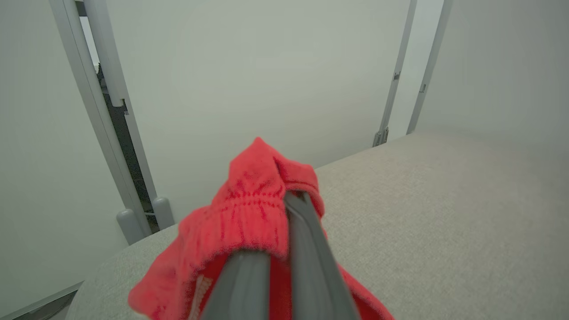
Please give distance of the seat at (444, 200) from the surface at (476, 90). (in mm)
651 millimeters.

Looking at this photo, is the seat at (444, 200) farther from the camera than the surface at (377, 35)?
No.

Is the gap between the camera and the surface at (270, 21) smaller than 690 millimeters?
Yes.

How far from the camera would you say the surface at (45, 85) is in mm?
353 millimeters.

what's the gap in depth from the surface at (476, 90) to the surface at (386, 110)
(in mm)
315 millimeters.

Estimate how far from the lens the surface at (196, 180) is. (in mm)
617 millimeters.

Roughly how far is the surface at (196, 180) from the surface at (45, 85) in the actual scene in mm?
366 millimeters.

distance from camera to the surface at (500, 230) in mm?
314 millimeters.

